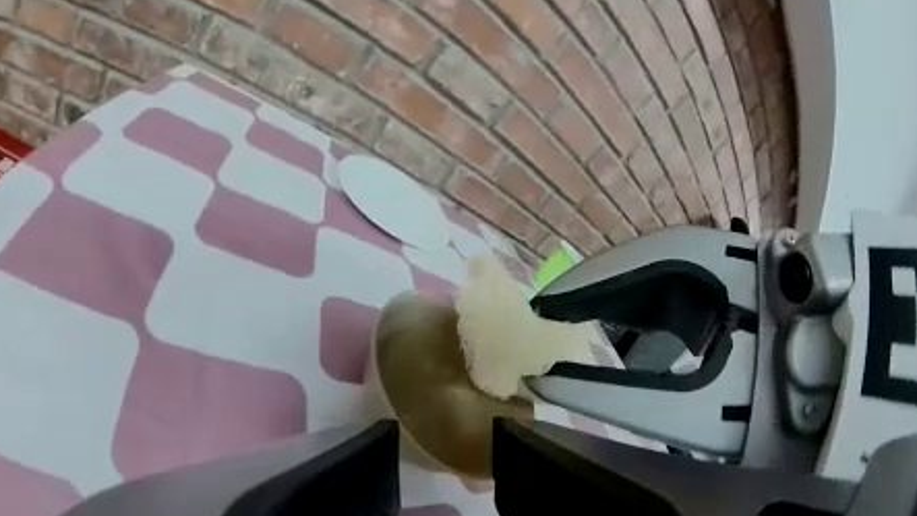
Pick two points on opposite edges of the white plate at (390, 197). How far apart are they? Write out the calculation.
Real size ≈ 15.9 cm
Edge pixels: (342, 162), (447, 242)
Size in the image = sqrt((447 - 342)^2 + (242 - 162)^2) = 132 px
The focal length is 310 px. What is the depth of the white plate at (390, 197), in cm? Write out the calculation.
Depth = focal length * real size / size in the image = 310 * 15.9 / 132 = 37.3 cm
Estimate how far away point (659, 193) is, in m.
0.60
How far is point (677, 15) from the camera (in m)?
0.34
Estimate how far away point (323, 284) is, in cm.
21.6
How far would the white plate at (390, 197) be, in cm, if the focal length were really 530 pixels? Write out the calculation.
Depth = focal length * real size / size in the image = 530 * 15.9 / 132 = 63.8 cm
